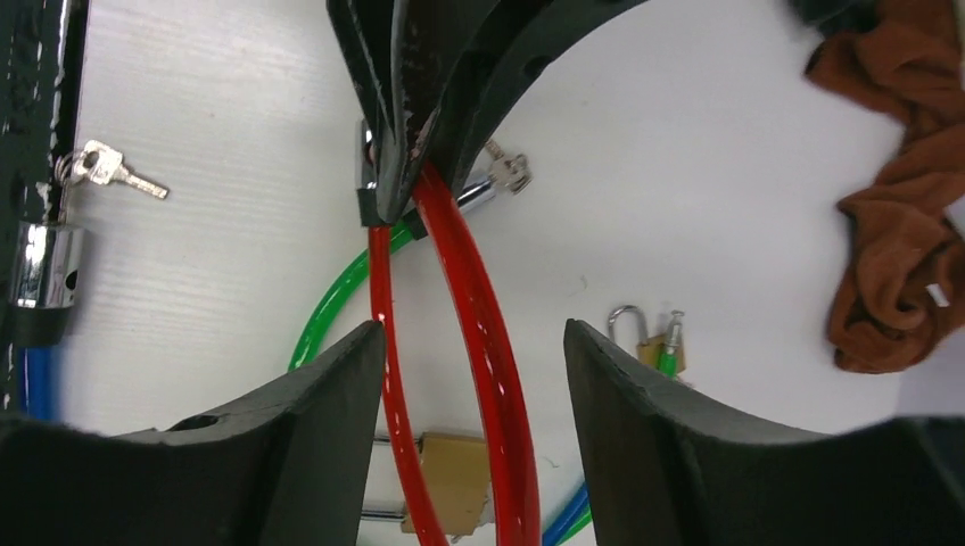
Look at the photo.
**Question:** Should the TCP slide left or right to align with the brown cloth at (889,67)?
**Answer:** Right.

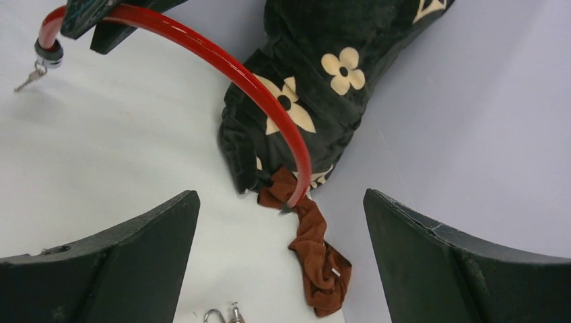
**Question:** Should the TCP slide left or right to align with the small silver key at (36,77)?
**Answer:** Left.

